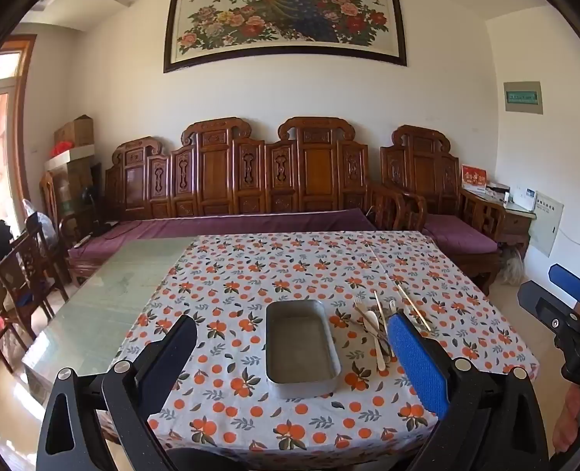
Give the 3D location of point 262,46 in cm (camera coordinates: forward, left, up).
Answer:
(128.8, 19.9, 134.5)

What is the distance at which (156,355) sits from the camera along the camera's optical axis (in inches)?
2.89

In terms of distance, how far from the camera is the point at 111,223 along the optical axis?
4.952 feet

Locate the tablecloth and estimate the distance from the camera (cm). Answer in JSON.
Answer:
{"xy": [293, 267], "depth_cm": 73.5}

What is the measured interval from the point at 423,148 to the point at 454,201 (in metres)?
0.480

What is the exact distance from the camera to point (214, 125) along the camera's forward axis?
1.491m

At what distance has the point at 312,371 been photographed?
389 millimetres

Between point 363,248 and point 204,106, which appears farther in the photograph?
point 204,106

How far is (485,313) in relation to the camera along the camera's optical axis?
18.21 inches

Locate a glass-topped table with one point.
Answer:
[111, 295]

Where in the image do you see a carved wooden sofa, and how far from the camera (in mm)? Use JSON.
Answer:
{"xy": [254, 179], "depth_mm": 1577}

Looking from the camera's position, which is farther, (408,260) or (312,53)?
(312,53)

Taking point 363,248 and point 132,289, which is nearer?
point 132,289

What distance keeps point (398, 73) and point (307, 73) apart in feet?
2.284

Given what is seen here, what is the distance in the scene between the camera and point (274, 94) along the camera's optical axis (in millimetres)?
1448

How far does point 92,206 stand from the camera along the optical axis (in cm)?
137.1

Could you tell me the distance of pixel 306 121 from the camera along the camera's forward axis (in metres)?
1.484

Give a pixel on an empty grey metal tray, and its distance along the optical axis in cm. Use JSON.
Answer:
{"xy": [301, 343], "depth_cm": 45.4}

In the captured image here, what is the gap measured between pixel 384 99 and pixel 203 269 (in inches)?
64.23

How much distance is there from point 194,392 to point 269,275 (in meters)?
0.412

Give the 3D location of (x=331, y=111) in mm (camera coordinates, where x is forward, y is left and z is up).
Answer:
(1491, -284, 871)
